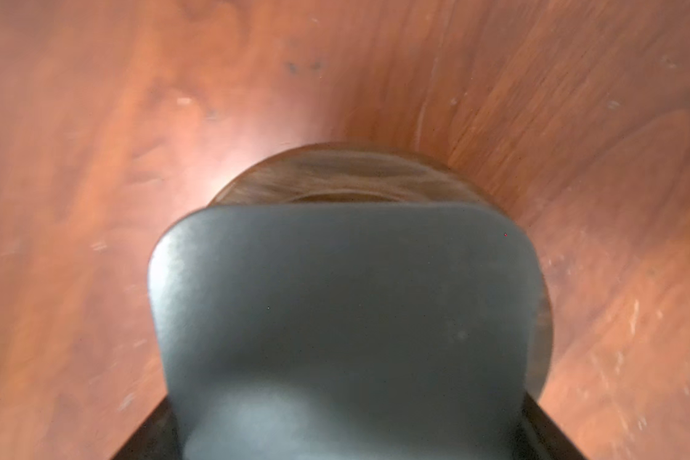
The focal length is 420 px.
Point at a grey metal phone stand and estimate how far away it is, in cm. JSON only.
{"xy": [346, 320], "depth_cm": 7.1}
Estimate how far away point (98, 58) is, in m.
0.152
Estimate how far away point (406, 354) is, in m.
0.073
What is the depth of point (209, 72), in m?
0.144
